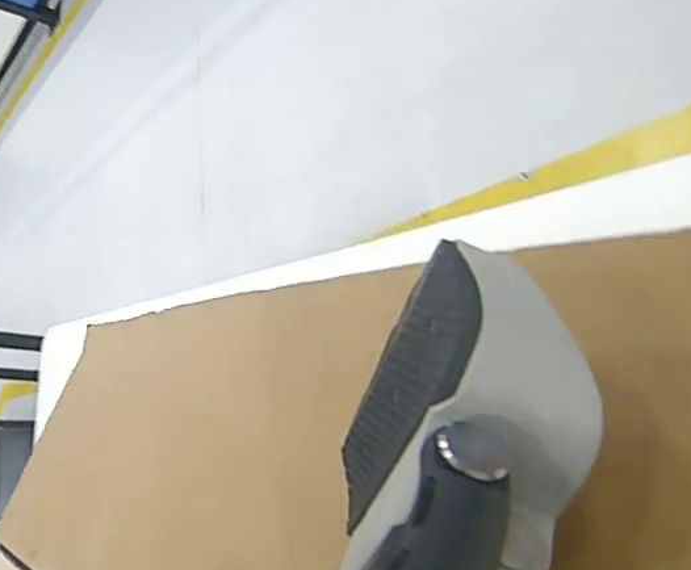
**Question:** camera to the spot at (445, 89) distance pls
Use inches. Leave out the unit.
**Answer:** 46

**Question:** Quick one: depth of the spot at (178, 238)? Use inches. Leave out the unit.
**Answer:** 67

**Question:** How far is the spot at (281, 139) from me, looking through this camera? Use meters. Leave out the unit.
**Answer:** 1.45

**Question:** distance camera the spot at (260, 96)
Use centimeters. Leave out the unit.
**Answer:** 151

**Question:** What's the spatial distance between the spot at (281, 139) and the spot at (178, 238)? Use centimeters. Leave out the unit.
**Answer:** 46

